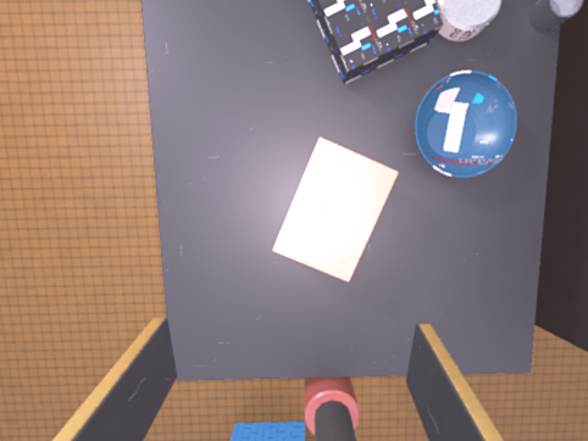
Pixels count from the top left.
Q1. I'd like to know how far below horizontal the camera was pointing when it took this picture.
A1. 87 degrees

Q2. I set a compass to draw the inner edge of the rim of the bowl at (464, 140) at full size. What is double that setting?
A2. 13.4 centimeters

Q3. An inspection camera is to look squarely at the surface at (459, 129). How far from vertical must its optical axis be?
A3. 0 degrees

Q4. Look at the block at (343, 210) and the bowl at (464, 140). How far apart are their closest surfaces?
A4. 4.7 centimeters

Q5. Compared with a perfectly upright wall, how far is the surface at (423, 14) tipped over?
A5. 90 degrees

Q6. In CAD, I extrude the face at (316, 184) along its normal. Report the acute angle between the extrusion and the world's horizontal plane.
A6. 90 degrees

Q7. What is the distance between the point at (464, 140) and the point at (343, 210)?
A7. 22.1 centimeters

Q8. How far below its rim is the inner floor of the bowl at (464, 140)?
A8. 3.9 centimeters

